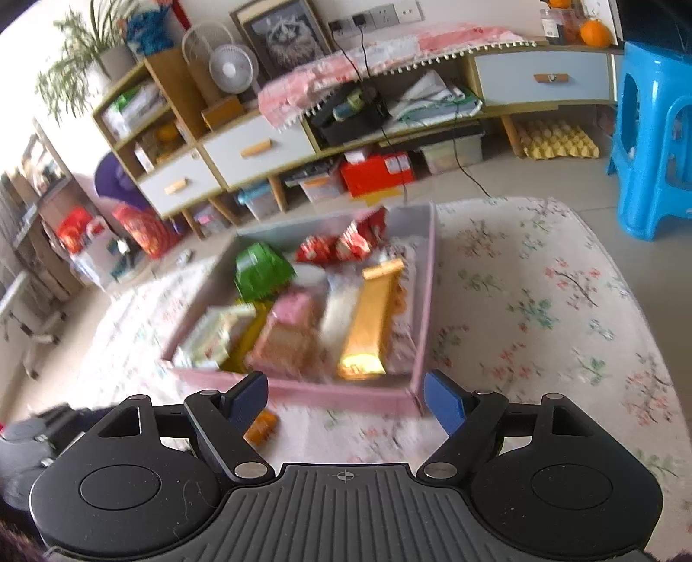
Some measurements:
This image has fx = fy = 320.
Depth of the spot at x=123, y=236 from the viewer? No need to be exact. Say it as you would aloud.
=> One thousand four hundred seventy-three millimetres
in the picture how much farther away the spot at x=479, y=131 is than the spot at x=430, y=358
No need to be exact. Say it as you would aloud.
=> Five hundred ninety millimetres
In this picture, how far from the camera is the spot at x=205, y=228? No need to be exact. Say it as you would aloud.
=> One thousand two hundred eighty-three millimetres
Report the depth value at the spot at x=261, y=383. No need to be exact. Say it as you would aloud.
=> One hundred fifteen millimetres
